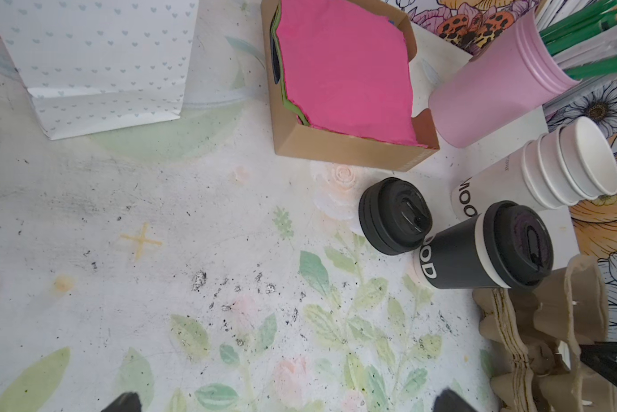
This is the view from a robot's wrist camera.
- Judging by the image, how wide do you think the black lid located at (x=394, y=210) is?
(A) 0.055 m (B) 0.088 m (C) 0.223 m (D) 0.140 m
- B
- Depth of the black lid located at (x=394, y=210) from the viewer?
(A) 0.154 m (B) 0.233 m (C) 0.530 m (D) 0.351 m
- D
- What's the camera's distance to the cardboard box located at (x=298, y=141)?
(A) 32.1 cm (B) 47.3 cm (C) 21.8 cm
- A
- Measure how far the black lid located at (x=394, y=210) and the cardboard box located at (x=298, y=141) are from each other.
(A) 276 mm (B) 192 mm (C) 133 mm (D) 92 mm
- C
